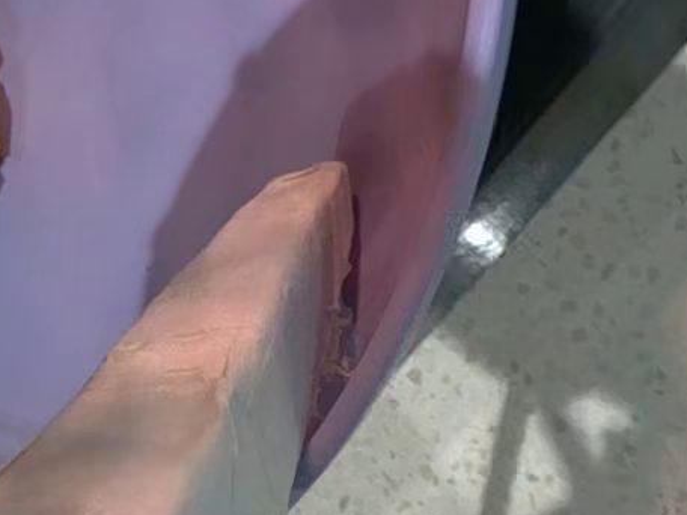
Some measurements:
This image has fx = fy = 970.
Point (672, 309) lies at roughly 6.4 inches from the camera.
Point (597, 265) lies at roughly 6.7 inches from the camera.
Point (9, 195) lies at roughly 7.2 inches from the camera.
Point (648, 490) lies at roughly 6.7 inches from the camera.
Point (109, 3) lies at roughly 6.7 inches from the camera.
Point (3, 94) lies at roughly 7.2 inches from the camera.
